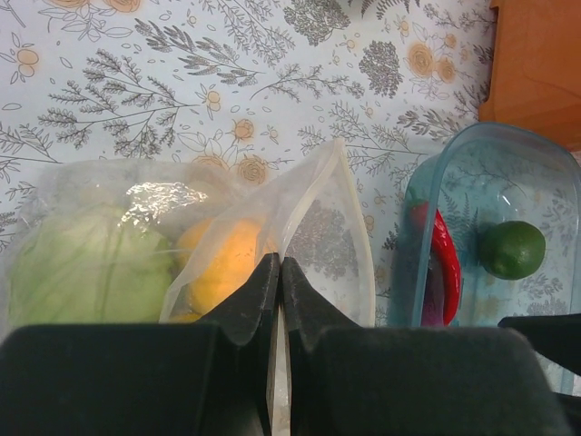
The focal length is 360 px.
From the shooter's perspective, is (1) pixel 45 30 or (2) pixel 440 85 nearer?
(1) pixel 45 30

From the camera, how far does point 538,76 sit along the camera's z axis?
378mm

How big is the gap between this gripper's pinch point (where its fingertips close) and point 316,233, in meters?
0.214

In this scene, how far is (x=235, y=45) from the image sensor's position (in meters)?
0.323

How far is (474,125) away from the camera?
336mm

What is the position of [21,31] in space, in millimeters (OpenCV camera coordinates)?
(-192, -139, 258)

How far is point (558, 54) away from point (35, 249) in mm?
501

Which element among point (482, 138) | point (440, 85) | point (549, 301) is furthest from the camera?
point (549, 301)

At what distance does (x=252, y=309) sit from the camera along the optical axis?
0.088 meters

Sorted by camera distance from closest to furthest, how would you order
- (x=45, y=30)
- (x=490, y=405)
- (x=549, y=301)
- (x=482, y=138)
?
(x=490, y=405), (x=45, y=30), (x=482, y=138), (x=549, y=301)

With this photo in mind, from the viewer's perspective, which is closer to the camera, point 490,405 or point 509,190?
point 490,405

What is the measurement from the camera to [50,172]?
26.6cm

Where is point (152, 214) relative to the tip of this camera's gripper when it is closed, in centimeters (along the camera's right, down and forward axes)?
(-10.0, -2.3, 12.4)

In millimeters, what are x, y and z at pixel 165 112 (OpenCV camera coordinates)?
(-99, -92, 300)

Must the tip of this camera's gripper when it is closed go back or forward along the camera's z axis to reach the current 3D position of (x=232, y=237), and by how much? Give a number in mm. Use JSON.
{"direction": "forward", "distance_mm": 116}

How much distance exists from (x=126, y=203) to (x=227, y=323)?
22.7 centimetres

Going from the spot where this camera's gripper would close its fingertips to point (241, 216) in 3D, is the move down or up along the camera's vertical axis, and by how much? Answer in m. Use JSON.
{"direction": "up", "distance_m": 0.022}

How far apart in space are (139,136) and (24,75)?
0.088m

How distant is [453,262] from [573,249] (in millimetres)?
285

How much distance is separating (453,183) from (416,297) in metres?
0.185

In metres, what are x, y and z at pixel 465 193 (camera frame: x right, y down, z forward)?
(0.229, -0.035, 0.445)

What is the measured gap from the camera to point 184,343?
3.2 centimetres

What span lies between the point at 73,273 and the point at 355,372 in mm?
243

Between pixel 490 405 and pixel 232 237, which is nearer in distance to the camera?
pixel 490 405

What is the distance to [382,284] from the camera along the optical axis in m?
0.395

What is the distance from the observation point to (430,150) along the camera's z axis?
0.420 metres

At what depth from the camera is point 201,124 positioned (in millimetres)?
312
